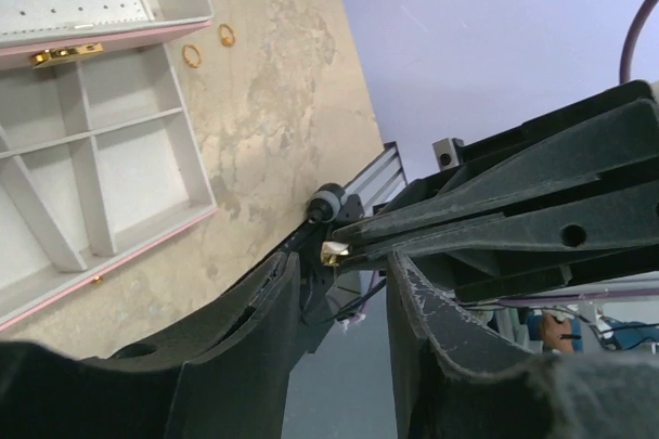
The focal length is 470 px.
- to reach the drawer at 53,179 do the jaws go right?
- nope
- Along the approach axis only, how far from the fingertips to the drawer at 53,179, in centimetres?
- 11.6 cm
